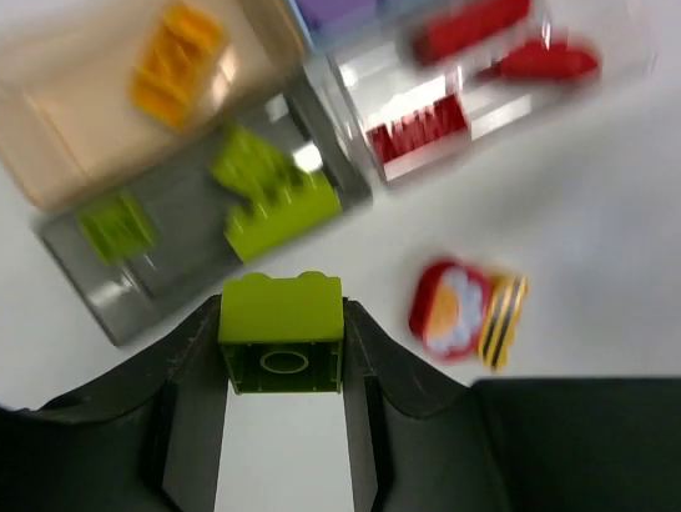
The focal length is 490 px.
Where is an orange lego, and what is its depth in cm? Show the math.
Position in the image: (175, 59)
Endpoints: (151, 117), (202, 14)
Size in the image = √((202 − 151)² + (117 − 14)²) = 115 px
Real size ≈ 6.3 cm
Depth = focal length × real size / size in the image = 490 × 6.3 / 115 = 26.8 cm
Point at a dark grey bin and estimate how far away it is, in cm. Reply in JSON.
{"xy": [90, 281], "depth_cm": 26.7}
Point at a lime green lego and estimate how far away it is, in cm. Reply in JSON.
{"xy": [281, 322], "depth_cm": 12.3}
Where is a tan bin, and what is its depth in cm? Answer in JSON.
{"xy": [43, 115], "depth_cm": 30.0}
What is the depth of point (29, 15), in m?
0.292
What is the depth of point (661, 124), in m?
0.327
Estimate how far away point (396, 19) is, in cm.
27.0
